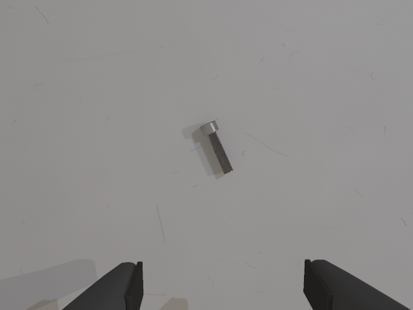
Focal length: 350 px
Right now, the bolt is 8 centimetres from the gripper tips.
